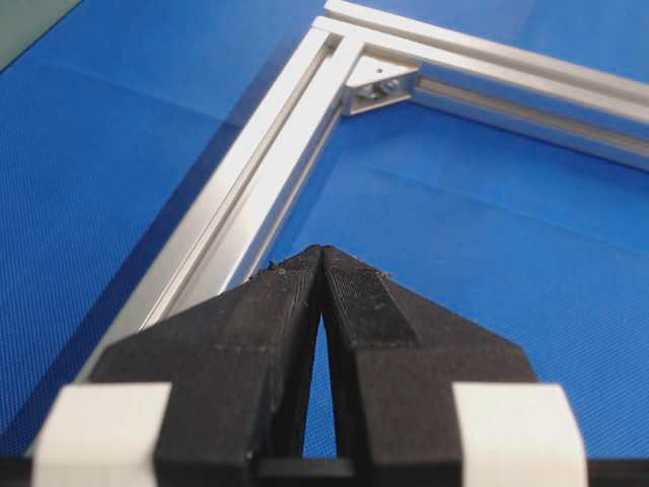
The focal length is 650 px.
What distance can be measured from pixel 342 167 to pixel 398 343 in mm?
220

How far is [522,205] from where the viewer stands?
11.36 inches

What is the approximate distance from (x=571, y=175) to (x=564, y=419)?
0.26 m

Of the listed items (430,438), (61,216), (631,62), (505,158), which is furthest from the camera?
(631,62)

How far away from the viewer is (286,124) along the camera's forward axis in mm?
277

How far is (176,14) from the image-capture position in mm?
356

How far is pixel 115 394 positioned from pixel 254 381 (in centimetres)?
1.5

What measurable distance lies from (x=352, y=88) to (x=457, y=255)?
9.1 cm

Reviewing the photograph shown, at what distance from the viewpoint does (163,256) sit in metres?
0.23

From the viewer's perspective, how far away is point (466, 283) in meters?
0.26

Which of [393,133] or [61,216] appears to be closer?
[61,216]

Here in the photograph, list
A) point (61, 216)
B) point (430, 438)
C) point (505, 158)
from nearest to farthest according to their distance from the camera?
1. point (430, 438)
2. point (61, 216)
3. point (505, 158)

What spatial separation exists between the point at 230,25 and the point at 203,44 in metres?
0.02

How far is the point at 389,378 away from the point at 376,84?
24.9 centimetres

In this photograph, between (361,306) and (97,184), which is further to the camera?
(97,184)

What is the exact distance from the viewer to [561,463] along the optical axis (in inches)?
2.43

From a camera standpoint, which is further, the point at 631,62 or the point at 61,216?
the point at 631,62

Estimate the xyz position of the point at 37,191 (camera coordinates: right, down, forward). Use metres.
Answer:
(-0.117, -0.020, 0.274)

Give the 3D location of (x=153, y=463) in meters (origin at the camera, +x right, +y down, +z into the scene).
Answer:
(-0.015, 0.021, 0.062)

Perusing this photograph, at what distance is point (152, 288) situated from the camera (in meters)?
0.22

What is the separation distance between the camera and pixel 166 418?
0.215 ft

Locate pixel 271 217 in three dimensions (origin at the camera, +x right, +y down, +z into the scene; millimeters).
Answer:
(-16, -8, 251)

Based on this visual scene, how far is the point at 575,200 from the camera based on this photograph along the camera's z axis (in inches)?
11.53
